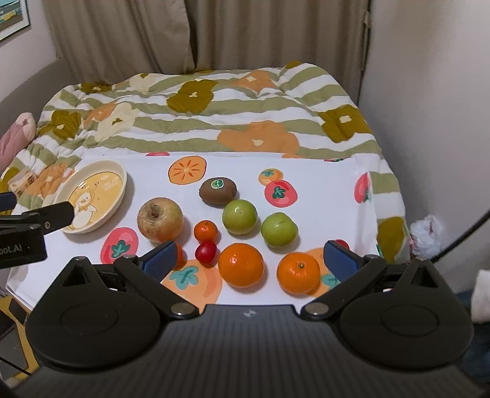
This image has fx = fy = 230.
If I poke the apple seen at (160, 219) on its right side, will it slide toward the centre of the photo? No
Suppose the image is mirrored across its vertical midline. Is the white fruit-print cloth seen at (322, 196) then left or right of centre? Left
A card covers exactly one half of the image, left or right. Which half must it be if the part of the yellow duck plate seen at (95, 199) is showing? Right
